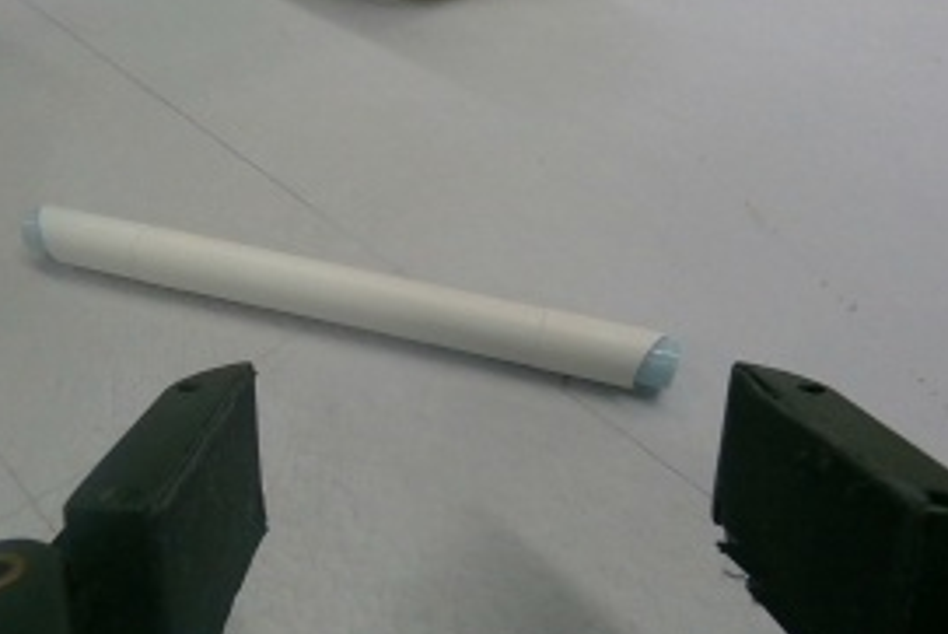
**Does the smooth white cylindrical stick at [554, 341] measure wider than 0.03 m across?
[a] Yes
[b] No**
b

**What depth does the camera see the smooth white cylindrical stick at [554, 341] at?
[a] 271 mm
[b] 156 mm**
b

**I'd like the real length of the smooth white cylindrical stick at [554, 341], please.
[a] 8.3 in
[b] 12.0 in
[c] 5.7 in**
c

